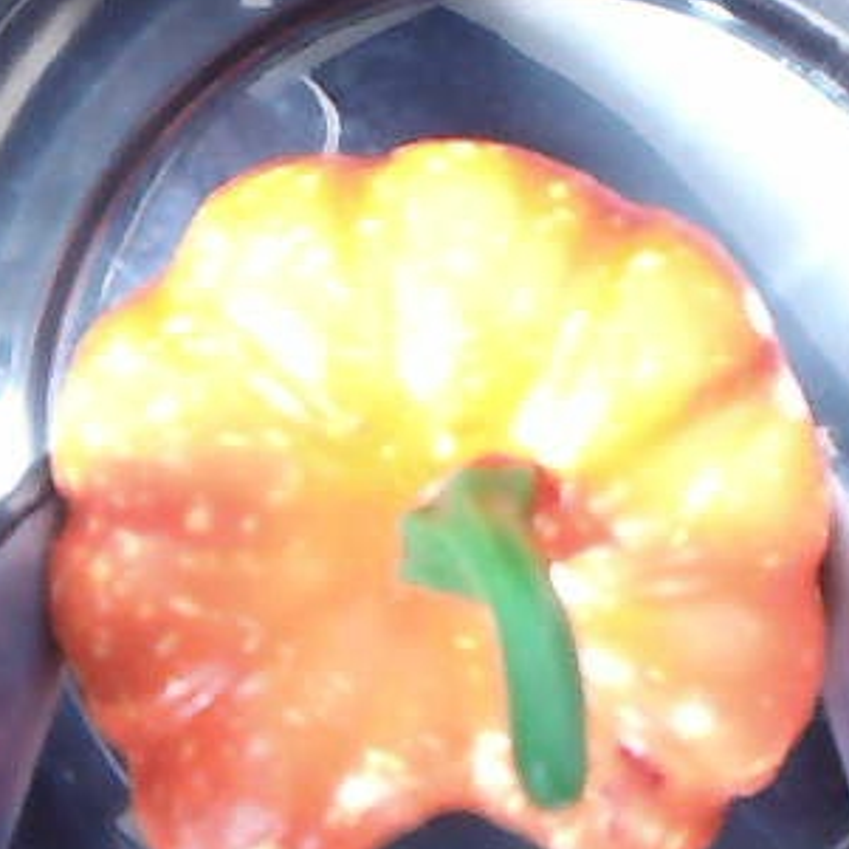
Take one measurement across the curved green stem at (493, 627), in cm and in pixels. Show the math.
Real size: about 2.5 cm
Endpoints: (457, 471), (535, 806)
Size in pixels = sqrt((535 - 457)^2 + (806 - 471)^2) = 344 px
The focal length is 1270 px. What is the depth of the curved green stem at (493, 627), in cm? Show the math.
Depth = focal length * real size / size in pixels = 1270 * 2.5 / 344 = 9.2 cm
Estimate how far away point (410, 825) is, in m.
0.105
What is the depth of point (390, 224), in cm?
11.2
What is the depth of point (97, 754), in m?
0.172
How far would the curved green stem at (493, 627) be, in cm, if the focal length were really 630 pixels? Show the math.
Depth = focal length * real size / size in pixels = 630 * 2.5 / 344 = 4.6 cm
